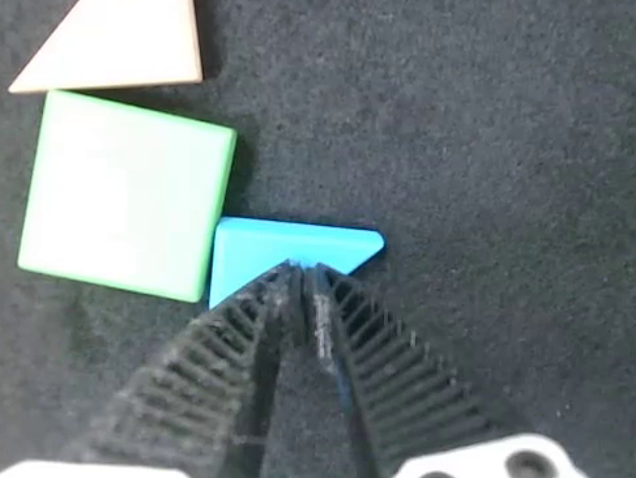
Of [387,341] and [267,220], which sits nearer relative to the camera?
[387,341]

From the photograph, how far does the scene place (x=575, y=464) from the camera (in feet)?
0.46

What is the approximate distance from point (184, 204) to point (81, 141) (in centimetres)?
2.3

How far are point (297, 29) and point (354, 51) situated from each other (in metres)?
0.01

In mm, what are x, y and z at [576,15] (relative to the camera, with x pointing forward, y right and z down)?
(123, 56, -49)

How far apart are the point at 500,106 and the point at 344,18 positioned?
3.9cm

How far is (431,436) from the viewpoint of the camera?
0.283ft

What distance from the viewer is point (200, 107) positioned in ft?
0.42

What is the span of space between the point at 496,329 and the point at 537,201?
0.03 metres

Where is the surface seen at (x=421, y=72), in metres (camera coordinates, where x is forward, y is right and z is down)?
(0.126, 0.022, -0.036)

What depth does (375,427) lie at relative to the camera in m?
0.09

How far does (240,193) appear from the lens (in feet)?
0.43

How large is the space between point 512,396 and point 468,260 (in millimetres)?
35

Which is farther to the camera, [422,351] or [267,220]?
[267,220]

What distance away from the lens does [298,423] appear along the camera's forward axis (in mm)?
139

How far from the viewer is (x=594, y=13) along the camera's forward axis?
0.12 meters

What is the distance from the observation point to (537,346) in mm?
136

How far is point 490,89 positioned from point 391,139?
2.5 centimetres

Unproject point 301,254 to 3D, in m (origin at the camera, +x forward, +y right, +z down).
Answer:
(0.127, -0.004, 0.003)

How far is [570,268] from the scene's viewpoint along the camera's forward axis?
0.13 metres
